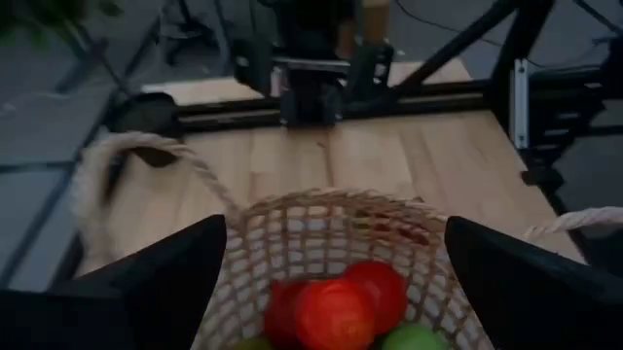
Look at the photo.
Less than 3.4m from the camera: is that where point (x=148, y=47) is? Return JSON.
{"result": true}
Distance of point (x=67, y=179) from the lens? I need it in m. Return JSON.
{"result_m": 1.875}
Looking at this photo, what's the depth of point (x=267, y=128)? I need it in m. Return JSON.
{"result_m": 0.639}
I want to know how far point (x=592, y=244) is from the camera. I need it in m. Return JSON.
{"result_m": 0.438}
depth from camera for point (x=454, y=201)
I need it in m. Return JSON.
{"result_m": 0.501}
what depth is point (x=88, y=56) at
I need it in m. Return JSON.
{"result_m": 2.775}
